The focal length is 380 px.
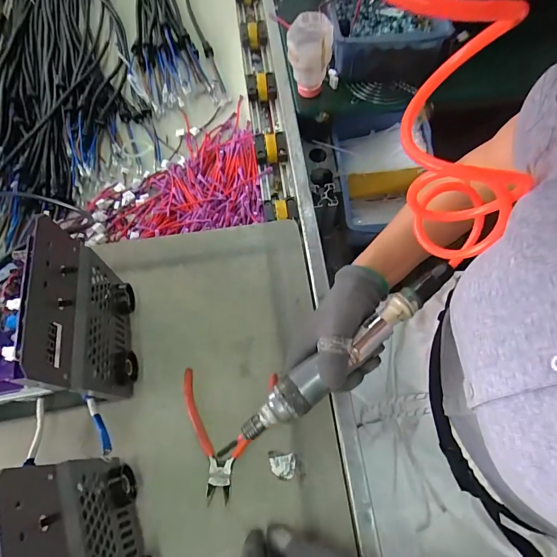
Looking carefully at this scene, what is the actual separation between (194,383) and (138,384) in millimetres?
70

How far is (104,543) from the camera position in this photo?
33.5 cm

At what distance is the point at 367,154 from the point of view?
2.217 ft

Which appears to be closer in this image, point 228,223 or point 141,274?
point 141,274

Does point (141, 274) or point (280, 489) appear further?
point (141, 274)

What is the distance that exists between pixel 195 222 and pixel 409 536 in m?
0.522

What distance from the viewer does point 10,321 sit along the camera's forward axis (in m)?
0.316

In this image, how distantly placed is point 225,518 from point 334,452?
135mm

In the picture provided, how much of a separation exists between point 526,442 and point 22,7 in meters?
1.186

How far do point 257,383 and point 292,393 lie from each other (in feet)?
0.347

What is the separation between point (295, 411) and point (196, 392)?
145 mm

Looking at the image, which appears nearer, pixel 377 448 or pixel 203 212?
pixel 377 448

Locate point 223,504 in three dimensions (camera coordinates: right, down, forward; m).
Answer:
(-0.060, 0.244, 0.414)

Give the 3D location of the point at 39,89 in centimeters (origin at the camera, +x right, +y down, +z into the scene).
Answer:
(-48.4, -38.3, 77.7)

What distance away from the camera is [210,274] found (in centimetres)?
53.3

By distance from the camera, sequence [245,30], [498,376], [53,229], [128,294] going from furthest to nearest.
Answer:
[245,30], [128,294], [53,229], [498,376]

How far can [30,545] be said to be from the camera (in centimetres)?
26.4

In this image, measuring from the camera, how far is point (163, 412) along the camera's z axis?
45.8cm

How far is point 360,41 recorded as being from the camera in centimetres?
58.3

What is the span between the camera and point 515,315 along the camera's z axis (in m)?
0.261

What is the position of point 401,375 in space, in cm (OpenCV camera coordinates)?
(16.4, 13.0, 51.2)

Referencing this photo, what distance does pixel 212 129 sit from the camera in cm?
71.8

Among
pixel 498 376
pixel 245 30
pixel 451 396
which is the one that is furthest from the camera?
pixel 245 30
